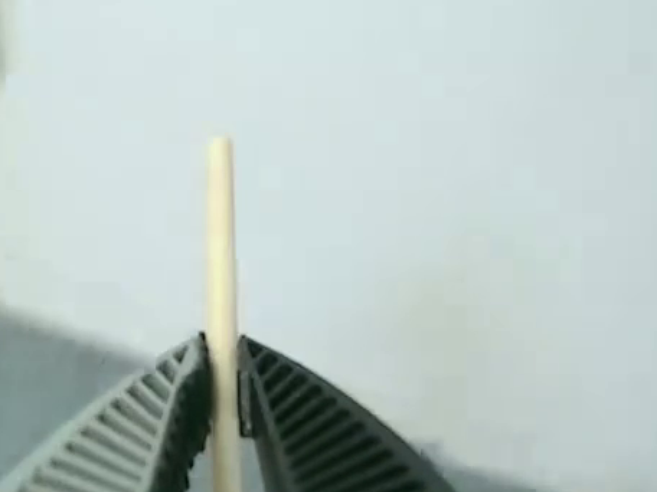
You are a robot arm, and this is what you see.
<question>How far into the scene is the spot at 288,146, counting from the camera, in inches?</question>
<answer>About 17.5 inches.</answer>
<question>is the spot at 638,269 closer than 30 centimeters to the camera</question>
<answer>no</answer>
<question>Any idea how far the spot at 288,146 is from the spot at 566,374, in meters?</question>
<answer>~0.264 meters</answer>
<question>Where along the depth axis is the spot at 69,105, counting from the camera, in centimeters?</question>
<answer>46.3 centimeters or so.</answer>
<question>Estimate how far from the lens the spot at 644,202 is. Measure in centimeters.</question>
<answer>It's 41.3 centimeters away.</answer>
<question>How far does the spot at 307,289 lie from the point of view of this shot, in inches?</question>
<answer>It's roughly 19.9 inches from the lens.</answer>
